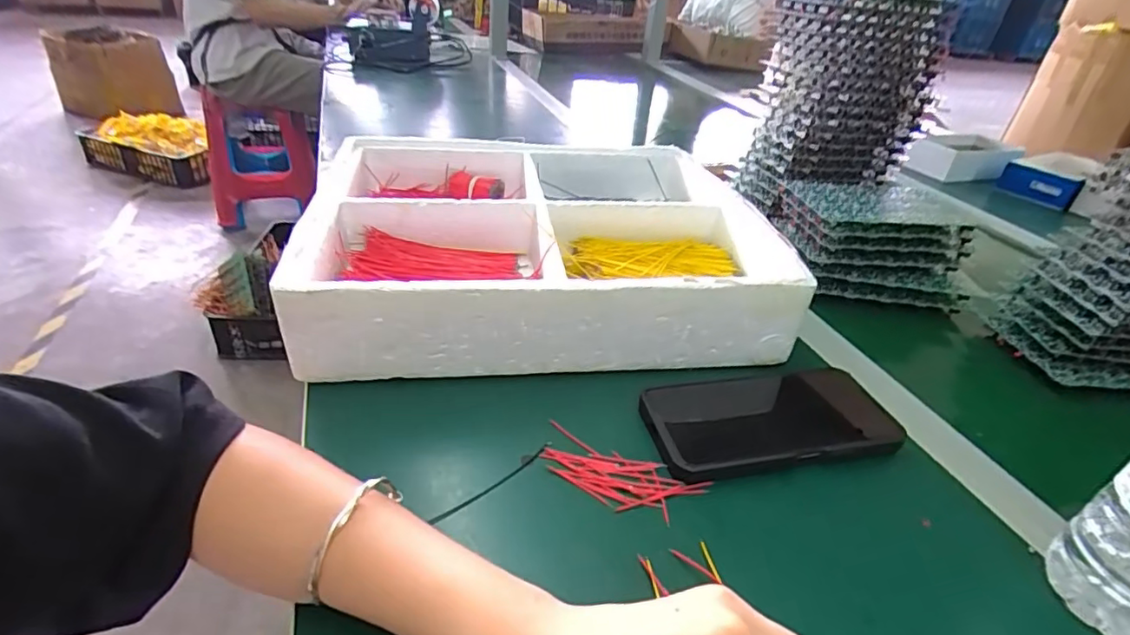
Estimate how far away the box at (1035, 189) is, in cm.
84.7
